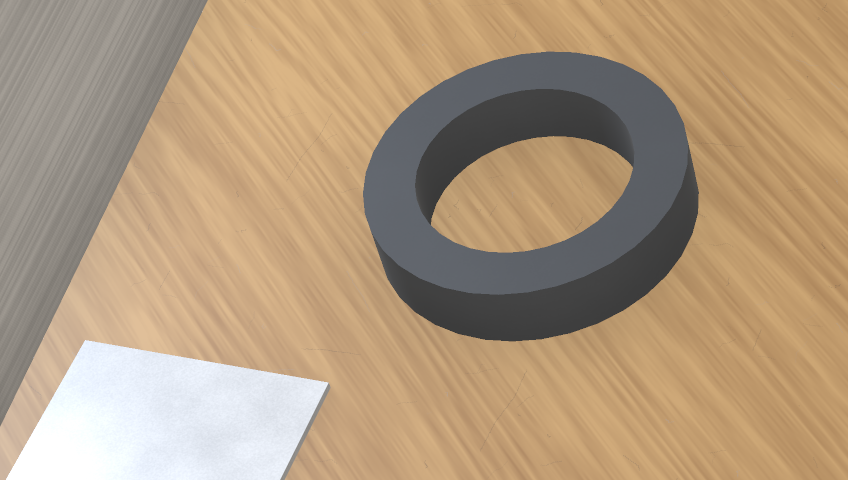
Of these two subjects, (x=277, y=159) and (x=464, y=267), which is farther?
(x=277, y=159)

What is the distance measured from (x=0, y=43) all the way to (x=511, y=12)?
0.669 ft

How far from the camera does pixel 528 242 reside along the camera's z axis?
1.011 metres

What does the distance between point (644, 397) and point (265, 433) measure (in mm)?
126

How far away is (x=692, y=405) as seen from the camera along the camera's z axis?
3.109 feet

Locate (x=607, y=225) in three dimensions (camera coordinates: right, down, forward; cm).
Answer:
(6.1, -0.5, 97.5)

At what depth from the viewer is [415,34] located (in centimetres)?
109.5

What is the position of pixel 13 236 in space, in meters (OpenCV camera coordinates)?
(-0.140, -0.001, 1.006)

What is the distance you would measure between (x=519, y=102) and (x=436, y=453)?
14.2 centimetres

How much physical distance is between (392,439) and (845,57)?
0.217 m

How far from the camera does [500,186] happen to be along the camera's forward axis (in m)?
1.032

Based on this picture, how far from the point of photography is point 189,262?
3.415 feet

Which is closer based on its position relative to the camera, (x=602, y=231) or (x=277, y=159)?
(x=602, y=231)

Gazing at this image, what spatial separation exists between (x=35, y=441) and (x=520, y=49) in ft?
0.757

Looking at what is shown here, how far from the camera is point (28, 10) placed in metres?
1.003

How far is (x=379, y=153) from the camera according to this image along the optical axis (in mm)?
1022

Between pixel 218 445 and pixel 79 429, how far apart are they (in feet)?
0.170

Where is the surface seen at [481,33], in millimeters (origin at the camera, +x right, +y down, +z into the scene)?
(21, -76, 1087)

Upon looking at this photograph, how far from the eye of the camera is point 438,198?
1.034 m

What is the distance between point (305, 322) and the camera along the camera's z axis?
3.311 ft
